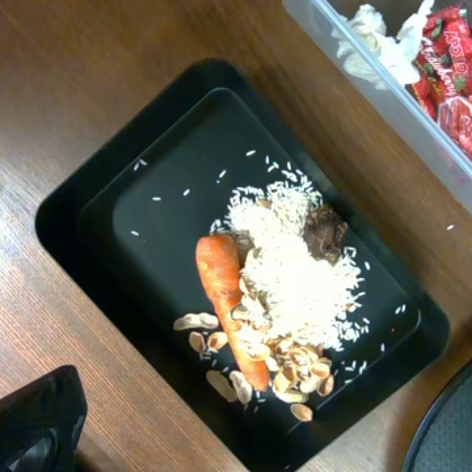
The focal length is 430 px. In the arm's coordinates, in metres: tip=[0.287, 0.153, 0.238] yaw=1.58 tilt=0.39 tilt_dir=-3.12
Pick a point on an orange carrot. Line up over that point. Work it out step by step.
Orange carrot: pixel (218, 261)
Going straight down, the gripper lands at: (293, 261)
Error right in the picture ≈ -0.054 m
Error up in the picture ≈ 0.001 m
Picture right, in the arm's axes = (cos(yaw), sin(yaw)) = (cos(1.58), sin(1.58)) = (-0.009, 1.000)
Picture up, in the arm's axes = (-sin(yaw), cos(yaw)) = (-1.000, -0.009)
Move = error right × picture right + error up × picture up = -0.054 × (-0.009, 1.000) + 0.001 × (-1.000, -0.009) = (-0.001, -0.054) m
Target = tip + move = (0.287, 0.153) + (-0.001, -0.054) = (0.286, 0.099) m
Distance to move = √((-0.001)² + (-0.054)²) = 0.054 m
Lined up to begin with (within 0.02 m)? 0.054 ≥ 0.02, so no
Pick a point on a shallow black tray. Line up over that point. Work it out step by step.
Shallow black tray: pixel (118, 236)
Going straight down, the gripper lands at: (293, 261)
Error right in the picture ≈ -0.139 m
Error up in the picture ≈ 0.017 m
Picture right, in the arm's axes = (cos(yaw), sin(yaw)) = (cos(1.58), sin(1.58)) = (-0.009, 1.000)
Picture up, in the arm's axes = (-sin(yaw), cos(yaw)) = (-1.000, -0.009)
Move = error right × picture right + error up × picture up = -0.139 × (-0.009, 1.000) + 0.017 × (-1.000, -0.009) = (-0.016, -0.139) m
Target = tip + move = (0.287, 0.153) + (-0.016, -0.139) = (0.271, 0.014) m
Distance to move = √((-0.016)² + (-0.139)²) = 0.140 m
Lined up to begin with (within 0.02 m)? 0.140 ≥ 0.02, so no
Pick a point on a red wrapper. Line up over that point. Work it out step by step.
Red wrapper: pixel (454, 92)
Going straight down, the gripper lands at: (293, 261)
Error right in the picture ≈ 0.118 m
Error up in the picture ≈ 0.128 m
Picture right, in the arm's axes = (cos(yaw), sin(yaw)) = (cos(1.58), sin(1.58)) = (-0.009, 1.000)
Picture up, in the arm's axes = (-sin(yaw), cos(yaw)) = (-1.000, -0.009)
Move = error right × picture right + error up × picture up = 0.118 × (-0.009, 1.000) + 0.128 × (-1.000, -0.009) = (-0.129, 0.117) m
Target = tip + move = (0.287, 0.153) + (-0.129, 0.117) = (0.158, 0.270) m
Distance to move = √((-0.129)² + 0.117²) = 0.174 m
Lined up to begin with (within 0.02 m)? 0.174 ≥ 0.02, so no
